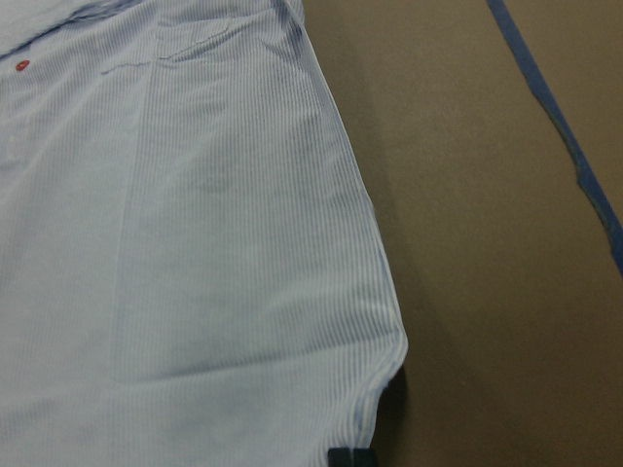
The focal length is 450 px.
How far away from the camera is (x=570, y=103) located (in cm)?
25.6

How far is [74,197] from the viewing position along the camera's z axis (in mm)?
309

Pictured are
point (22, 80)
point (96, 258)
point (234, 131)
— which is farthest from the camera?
point (22, 80)

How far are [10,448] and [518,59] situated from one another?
0.365 metres

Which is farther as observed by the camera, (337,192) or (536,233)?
(337,192)

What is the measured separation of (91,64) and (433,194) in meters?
0.301

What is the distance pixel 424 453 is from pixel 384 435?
1.8 centimetres

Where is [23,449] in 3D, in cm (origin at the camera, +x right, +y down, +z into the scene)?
(-15.1, 11.4, 23.4)

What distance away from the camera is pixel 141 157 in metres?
0.311

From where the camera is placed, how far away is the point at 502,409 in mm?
196

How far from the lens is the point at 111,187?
30.6 cm

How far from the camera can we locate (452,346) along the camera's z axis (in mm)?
212

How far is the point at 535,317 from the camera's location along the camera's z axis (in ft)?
0.686

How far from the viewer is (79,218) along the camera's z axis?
11.80 inches

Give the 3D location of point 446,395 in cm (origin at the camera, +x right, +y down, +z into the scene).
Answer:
(6.0, 7.4, 20.3)

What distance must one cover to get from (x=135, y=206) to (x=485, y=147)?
21.9 centimetres

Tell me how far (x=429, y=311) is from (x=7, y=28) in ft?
1.520

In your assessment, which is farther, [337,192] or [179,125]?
[179,125]

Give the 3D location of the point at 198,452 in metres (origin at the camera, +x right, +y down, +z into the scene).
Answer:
(-0.055, 0.105, 0.214)

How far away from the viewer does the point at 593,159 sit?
0.780 feet

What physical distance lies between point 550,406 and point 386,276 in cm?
9.0

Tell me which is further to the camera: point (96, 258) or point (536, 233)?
point (96, 258)

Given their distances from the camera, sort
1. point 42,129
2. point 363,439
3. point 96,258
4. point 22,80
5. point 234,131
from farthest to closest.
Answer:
1. point 22,80
2. point 42,129
3. point 234,131
4. point 96,258
5. point 363,439
